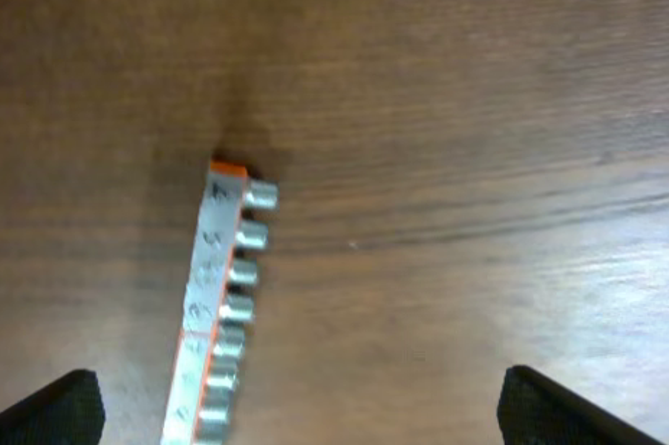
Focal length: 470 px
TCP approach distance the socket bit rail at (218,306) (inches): 1.9
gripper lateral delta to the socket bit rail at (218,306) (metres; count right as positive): -0.026
